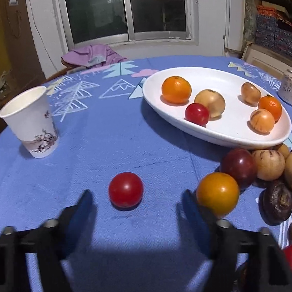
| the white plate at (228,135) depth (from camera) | 0.131 meters. |
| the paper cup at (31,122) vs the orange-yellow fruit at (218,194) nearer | The orange-yellow fruit. |
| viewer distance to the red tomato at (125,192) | 0.118 meters. |
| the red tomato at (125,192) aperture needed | 0.029 meters. |
